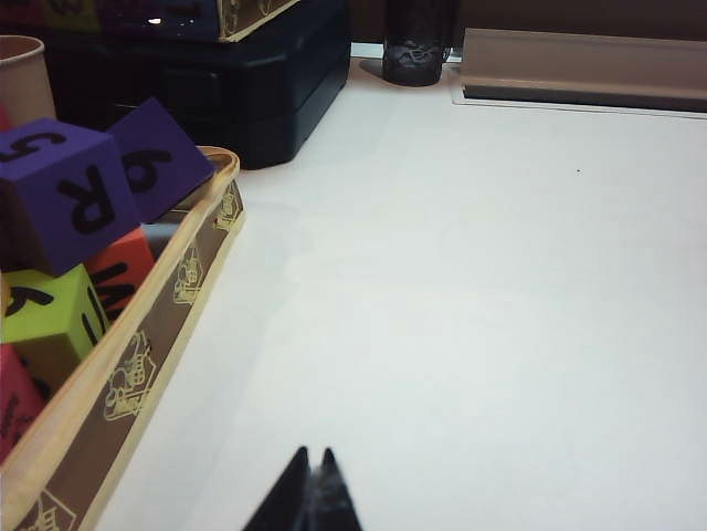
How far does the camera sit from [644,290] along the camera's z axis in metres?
0.319

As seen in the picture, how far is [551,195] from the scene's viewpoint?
0.414m

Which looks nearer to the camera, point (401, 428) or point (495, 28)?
point (401, 428)

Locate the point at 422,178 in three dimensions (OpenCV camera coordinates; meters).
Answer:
(0.051, -0.076, 0.431)

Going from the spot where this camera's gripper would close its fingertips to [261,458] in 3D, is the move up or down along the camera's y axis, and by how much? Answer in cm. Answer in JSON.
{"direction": "down", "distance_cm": 4.6}

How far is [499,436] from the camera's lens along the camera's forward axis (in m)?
0.233

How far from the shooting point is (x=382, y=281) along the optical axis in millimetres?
319

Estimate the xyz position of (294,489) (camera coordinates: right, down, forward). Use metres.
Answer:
(-0.011, 0.037, 0.083)

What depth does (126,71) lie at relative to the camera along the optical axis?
0.398 meters

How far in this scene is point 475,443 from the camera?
0.230 meters

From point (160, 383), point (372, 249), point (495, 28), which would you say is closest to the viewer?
point (160, 383)

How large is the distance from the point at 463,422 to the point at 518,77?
0.539 meters

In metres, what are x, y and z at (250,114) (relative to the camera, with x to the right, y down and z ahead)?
(-0.090, -0.121, 0.400)

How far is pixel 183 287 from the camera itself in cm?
27.3

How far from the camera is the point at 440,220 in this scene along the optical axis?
0.378 metres

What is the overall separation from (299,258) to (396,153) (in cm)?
18.3

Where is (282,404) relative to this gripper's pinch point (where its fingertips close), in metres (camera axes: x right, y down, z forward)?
(-0.030, 0.029, 0.149)

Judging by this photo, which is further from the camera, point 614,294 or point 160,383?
point 614,294

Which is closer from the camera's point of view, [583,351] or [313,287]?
[583,351]

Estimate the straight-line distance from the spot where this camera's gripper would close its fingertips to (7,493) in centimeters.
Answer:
11.8

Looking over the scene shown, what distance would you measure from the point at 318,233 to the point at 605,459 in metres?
0.223

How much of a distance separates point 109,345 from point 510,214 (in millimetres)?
293

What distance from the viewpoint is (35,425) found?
0.173 m

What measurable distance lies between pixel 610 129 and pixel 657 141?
0.046 meters

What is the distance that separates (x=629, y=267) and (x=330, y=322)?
0.675 ft

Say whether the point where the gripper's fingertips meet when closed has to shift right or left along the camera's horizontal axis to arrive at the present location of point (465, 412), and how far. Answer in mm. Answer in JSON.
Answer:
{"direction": "right", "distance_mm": 59}

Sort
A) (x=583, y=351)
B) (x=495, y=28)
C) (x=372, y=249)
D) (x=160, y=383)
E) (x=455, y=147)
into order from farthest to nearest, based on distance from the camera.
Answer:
(x=495, y=28) > (x=455, y=147) > (x=372, y=249) > (x=583, y=351) > (x=160, y=383)
